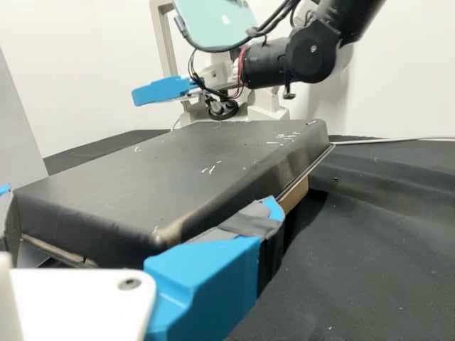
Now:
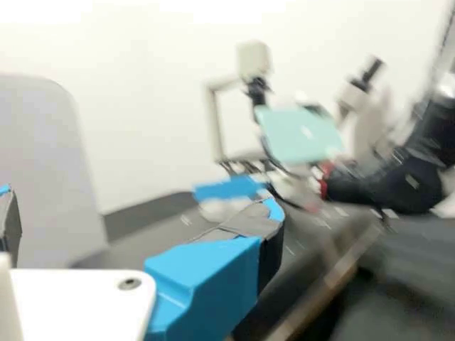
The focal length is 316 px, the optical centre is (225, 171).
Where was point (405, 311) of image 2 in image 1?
[350, 220]
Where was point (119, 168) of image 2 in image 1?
[61, 104]
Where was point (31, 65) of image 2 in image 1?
out of view
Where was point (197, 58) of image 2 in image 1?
out of view
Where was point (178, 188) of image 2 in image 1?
[131, 127]
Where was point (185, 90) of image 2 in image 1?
[129, 13]
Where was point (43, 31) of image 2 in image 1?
out of view
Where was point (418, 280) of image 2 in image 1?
[363, 193]
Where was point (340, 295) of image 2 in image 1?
[292, 212]
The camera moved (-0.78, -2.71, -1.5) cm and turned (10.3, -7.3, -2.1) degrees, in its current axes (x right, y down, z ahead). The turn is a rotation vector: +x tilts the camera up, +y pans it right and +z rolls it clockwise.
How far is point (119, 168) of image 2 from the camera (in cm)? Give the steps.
Same point in image 1: (61, 104)
Lens distortion: small
Corrected for the turn = (61, 104) rotated by (-10.3, 7.3, 2.1) degrees = (113, 159)
Disparity in y = 159 - 168 = -9 px, too small to triangulate
Depth ≈ 119.4 cm
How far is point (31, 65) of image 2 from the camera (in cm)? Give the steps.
Same point in image 1: out of view, so can't triangulate
Depth ≈ 98.5 cm
